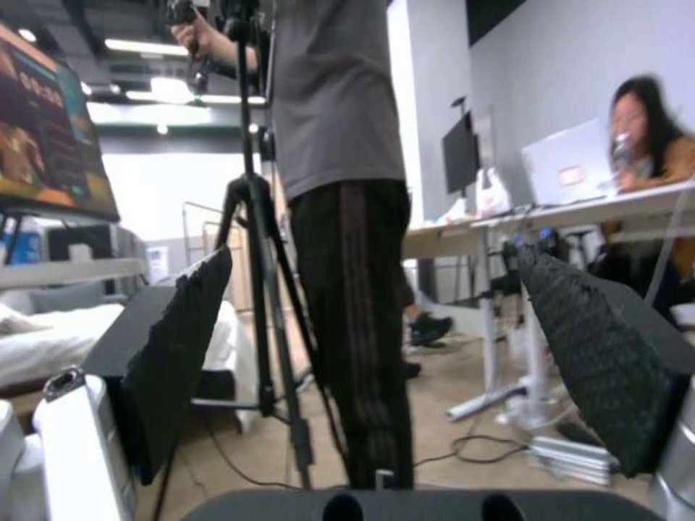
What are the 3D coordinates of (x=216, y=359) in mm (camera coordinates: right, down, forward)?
(-669, 400, 1827)

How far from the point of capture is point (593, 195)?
1498 mm

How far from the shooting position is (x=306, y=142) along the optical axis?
71.3 centimetres

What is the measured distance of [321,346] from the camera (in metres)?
0.725

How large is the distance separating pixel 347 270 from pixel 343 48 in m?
0.336

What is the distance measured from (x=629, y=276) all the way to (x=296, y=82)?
168.8 centimetres

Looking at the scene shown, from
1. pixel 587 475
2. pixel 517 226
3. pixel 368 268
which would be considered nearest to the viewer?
pixel 368 268

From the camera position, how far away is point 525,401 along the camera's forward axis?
155.8 cm

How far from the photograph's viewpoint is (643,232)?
1521 mm

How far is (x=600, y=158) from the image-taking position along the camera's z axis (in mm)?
1467

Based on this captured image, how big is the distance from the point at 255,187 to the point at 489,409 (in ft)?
4.912

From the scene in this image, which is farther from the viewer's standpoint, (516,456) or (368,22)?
(516,456)

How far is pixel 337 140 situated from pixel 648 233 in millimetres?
1570

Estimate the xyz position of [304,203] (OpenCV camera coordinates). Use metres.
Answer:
(-0.083, -0.081, 0.711)

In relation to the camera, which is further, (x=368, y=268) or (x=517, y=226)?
(x=517, y=226)

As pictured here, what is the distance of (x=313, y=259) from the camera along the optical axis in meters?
0.701

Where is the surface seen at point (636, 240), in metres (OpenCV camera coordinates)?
(1.326, -0.054, 1.577)

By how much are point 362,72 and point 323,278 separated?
1.050ft

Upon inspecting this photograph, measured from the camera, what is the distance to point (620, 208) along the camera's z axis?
130.3 centimetres

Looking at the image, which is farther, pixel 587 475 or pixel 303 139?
pixel 587 475

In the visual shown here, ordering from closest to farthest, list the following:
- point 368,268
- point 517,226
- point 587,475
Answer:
1. point 368,268
2. point 587,475
3. point 517,226

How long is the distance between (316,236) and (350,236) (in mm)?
70

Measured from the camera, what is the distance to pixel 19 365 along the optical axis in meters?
1.358
